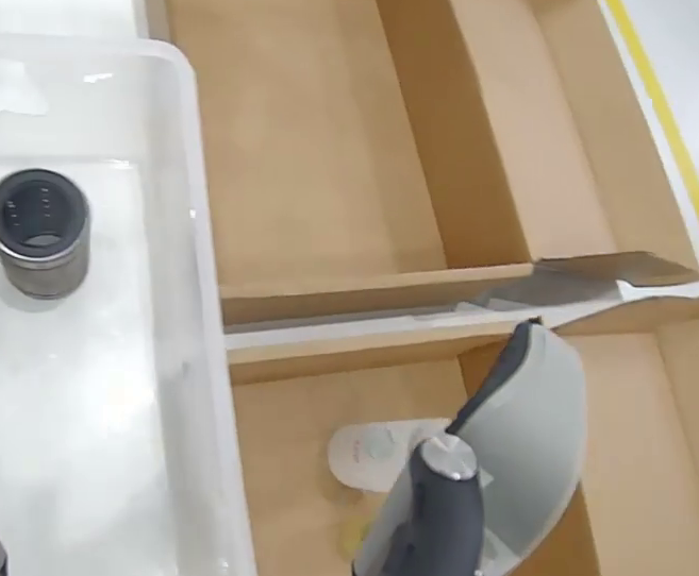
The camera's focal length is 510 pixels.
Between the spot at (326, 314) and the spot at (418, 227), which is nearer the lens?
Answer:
the spot at (326, 314)
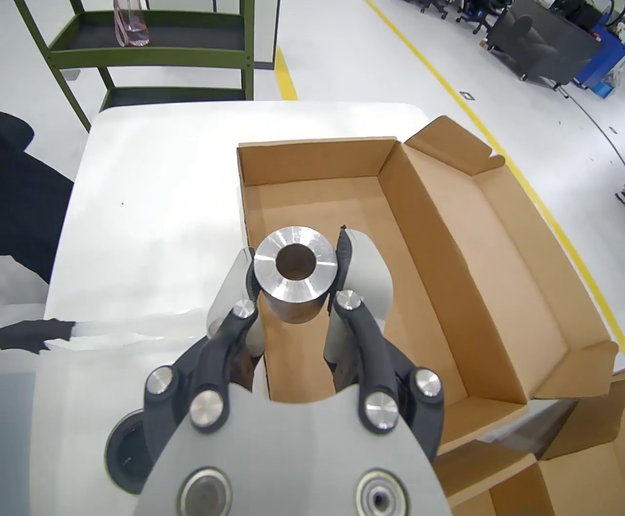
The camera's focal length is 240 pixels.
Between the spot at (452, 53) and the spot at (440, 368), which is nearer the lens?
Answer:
the spot at (440, 368)
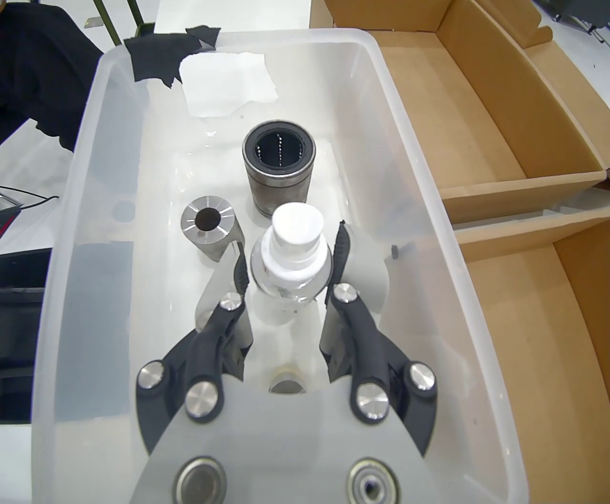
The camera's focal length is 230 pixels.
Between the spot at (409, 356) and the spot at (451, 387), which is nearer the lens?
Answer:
the spot at (451, 387)
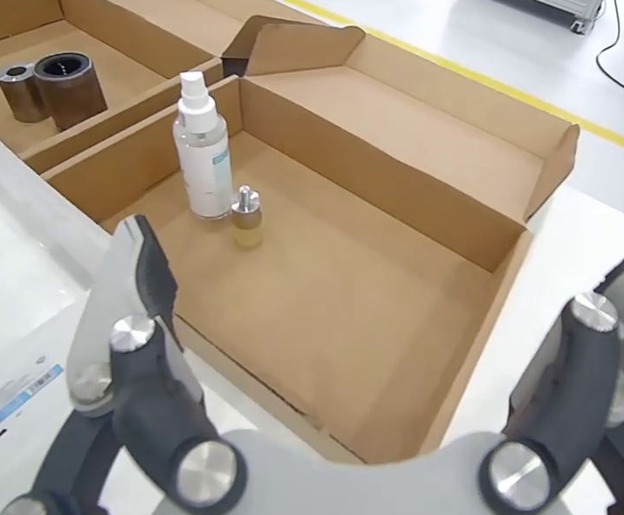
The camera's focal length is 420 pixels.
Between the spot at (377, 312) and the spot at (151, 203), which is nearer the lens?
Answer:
the spot at (377, 312)
